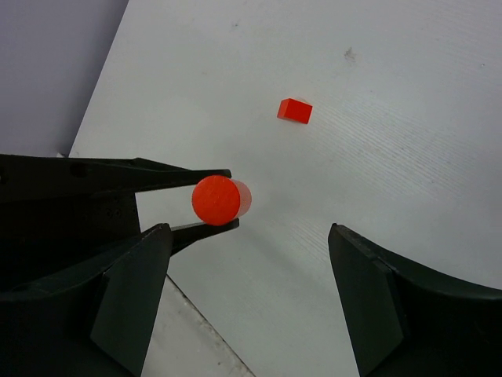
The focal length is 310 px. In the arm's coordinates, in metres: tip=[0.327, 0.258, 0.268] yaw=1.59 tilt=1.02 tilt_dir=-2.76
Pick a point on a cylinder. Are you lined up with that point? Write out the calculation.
Cylinder: at (220, 200)
Spot straight below the gripper: (361, 216)
Gap right in the image ~ -0.013 m
Gap up in the image ~ 0.014 m
Image right, in the arm's axes = (cos(yaw), sin(yaw)) = (cos(1.59), sin(1.59)) = (-0.019, 1.000)
Image up, in the arm's axes = (-sin(yaw), cos(yaw)) = (-1.000, -0.019)
Move = gap right * image right + gap up * image up = -0.013 * (-0.019, 1.000) + 0.014 * (-1.000, -0.019) = (-0.014, -0.013) m
Target = tip + move = (0.327, 0.258) + (-0.014, -0.013) = (0.313, 0.245) m
Distance to move = sqrt((-0.014)**2 + (-0.013)**2) = 0.019 m
Lined up (within 0.02 m)? 0.019 < 0.02, so yes
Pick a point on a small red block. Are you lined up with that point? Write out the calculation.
Small red block: at (294, 110)
Spot straight below the gripper: (361, 216)
Gap right in the image ~ -0.077 m
Gap up in the image ~ 0.139 m
Image right, in the arm's axes = (cos(yaw), sin(yaw)) = (cos(1.59), sin(1.59)) = (-0.019, 1.000)
Image up, in the arm's axes = (-sin(yaw), cos(yaw)) = (-1.000, -0.019)
Move = gap right * image right + gap up * image up = -0.077 * (-0.019, 1.000) + 0.139 * (-1.000, -0.019) = (-0.138, -0.080) m
Target = tip + move = (0.327, 0.258) + (-0.138, -0.080) = (0.189, 0.178) m
Distance to move = sqrt((-0.138)**2 + (-0.080)**2) = 0.160 m
Lined up (within 0.02 m)? 0.160 >= 0.02, so no
